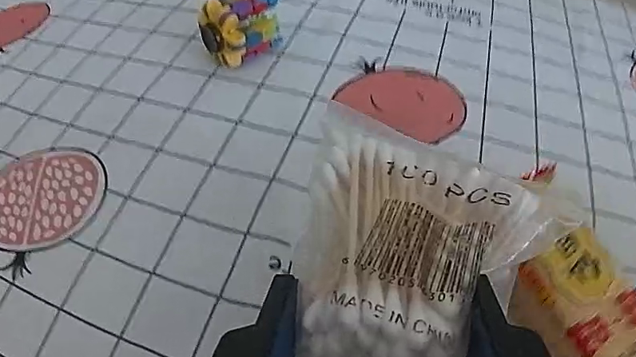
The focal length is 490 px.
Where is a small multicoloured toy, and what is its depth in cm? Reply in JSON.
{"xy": [238, 23], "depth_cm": 24.2}
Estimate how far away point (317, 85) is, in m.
0.26
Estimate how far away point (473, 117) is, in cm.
25.2
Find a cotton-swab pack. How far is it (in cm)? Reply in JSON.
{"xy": [407, 225], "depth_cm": 12.6}
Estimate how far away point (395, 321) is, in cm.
10.6
